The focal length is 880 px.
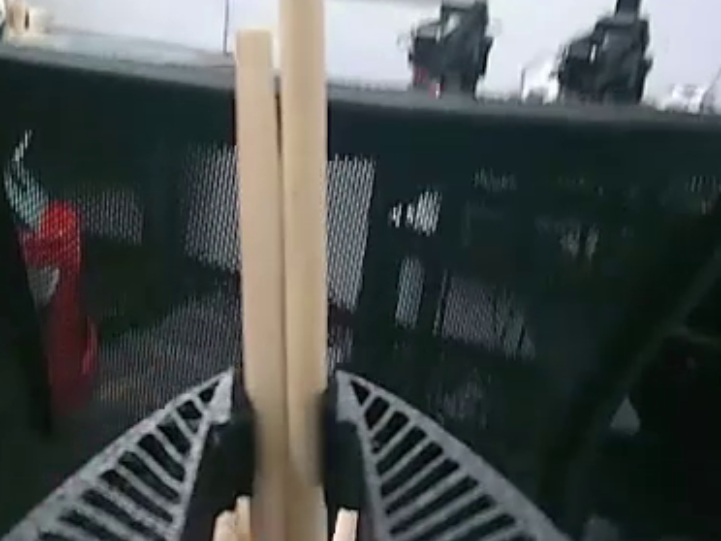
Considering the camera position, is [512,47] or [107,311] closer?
[107,311]

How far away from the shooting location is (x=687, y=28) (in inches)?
77.75

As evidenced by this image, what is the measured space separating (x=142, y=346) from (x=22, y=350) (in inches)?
2.73

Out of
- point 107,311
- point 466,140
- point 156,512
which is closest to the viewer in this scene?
point 156,512

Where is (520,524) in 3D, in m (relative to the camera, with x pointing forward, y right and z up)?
(0.093, 0.017, -0.026)

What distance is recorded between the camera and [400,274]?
0.47 meters

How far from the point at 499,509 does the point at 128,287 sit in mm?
414

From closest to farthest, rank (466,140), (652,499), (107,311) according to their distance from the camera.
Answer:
(466,140)
(107,311)
(652,499)

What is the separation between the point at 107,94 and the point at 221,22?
85.34 inches

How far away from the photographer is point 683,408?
5.587 ft

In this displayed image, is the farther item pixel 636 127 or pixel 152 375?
pixel 152 375

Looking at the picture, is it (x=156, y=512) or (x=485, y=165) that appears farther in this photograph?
(x=485, y=165)

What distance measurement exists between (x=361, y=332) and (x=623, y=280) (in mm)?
152

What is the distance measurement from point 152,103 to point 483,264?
0.20m

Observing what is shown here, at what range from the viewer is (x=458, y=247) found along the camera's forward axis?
46.0 cm

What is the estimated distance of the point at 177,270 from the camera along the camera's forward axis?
1.542 ft

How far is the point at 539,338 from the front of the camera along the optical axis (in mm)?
528

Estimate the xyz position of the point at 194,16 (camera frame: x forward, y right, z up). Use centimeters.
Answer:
(247.0, -47.1, 72.2)

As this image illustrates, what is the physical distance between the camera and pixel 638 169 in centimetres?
43.5

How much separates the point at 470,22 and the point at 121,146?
0.87 m

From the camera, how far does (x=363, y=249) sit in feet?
1.48

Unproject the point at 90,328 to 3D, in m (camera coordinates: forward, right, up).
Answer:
(0.510, -0.157, -0.034)

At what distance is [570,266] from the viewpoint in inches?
19.19
